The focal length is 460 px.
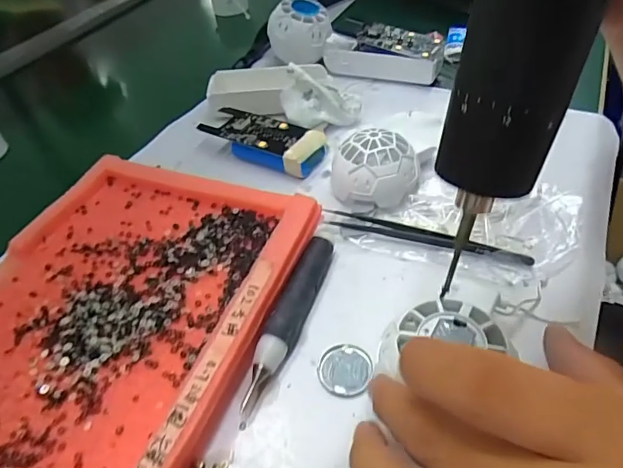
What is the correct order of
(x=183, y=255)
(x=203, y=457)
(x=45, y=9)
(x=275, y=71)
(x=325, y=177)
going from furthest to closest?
(x=45, y=9), (x=275, y=71), (x=325, y=177), (x=183, y=255), (x=203, y=457)

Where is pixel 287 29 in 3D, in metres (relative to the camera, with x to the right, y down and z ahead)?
(-0.023, -0.193, 0.434)

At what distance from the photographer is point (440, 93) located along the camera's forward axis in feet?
1.38

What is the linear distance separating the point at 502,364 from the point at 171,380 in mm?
159

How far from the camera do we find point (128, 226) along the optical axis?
305 millimetres

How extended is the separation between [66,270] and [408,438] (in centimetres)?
23.5

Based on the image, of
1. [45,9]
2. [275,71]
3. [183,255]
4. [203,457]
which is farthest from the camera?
[45,9]

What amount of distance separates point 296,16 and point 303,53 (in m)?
0.03

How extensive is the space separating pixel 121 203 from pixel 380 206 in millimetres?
179

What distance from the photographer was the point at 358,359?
0.782 feet

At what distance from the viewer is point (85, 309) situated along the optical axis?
263mm

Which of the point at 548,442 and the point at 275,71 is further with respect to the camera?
the point at 275,71

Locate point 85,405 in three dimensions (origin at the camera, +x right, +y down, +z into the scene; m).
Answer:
(-0.109, 0.083, 0.222)

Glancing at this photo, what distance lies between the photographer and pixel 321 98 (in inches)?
14.97

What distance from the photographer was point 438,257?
28.1 centimetres

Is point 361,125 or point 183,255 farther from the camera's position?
point 361,125

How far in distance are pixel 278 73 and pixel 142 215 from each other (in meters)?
0.20

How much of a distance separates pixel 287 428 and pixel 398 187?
168 millimetres

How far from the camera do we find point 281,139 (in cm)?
35.5

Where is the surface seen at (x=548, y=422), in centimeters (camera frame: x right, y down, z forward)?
(6.0, 4.8, 11.7)

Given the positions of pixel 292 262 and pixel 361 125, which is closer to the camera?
pixel 292 262

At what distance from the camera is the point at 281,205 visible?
282 mm

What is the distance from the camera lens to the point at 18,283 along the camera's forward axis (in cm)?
28.2
